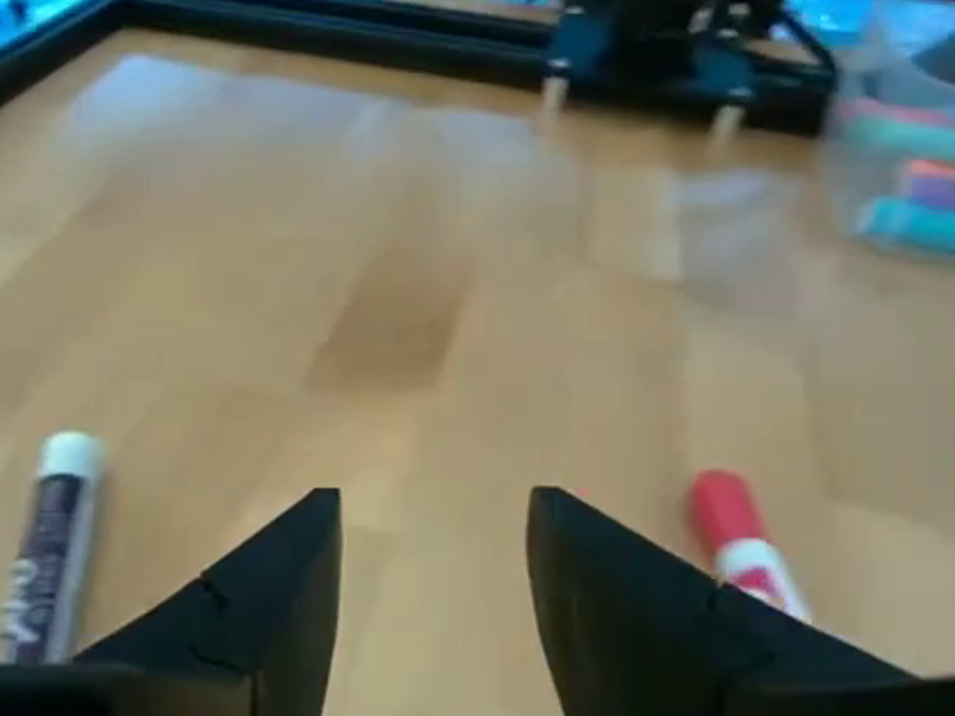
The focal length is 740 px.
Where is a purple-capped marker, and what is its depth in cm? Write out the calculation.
Pixel: (55, 546)
Endpoints: (22, 543), (89, 555)
Span in pixels = sqrt((89 - 22)**2 + (555 - 543)**2) = 68 px
Physical span ~ 2.0 cm
Depth = focal length * physical span / span in pixels = 740 * 2.0 / 68 = 21.8 cm
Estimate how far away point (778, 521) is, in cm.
26.4
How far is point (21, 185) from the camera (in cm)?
41.8
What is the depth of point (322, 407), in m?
0.296
